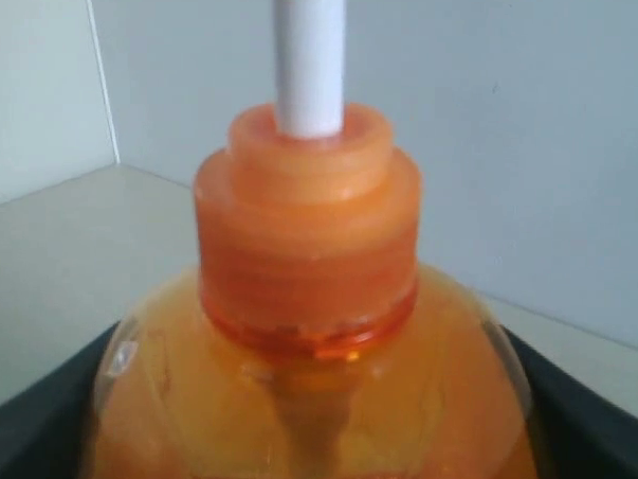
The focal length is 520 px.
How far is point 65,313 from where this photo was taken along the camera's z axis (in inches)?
17.02

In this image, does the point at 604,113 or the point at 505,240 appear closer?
the point at 604,113

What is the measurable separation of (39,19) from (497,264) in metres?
0.563

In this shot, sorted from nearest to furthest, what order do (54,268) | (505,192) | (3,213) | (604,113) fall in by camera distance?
(604,113), (505,192), (54,268), (3,213)

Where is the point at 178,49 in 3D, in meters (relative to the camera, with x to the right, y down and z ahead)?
(-0.150, -0.202, 0.549)

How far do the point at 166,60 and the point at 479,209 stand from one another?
1.232 feet

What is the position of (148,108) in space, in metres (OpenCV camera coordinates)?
(-0.205, -0.157, 0.622)

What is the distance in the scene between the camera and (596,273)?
383 mm

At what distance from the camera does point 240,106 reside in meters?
0.525

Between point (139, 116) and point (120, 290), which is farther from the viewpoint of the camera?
point (139, 116)

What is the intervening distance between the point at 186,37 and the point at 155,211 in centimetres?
18.9

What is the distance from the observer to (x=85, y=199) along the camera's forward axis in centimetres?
61.4

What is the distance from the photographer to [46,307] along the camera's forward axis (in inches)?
17.29

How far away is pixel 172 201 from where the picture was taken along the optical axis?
23.50 inches

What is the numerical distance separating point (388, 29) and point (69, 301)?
1.119 ft

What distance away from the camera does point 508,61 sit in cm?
34.8

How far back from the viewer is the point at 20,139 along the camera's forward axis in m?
0.625

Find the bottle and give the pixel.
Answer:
(316, 336)
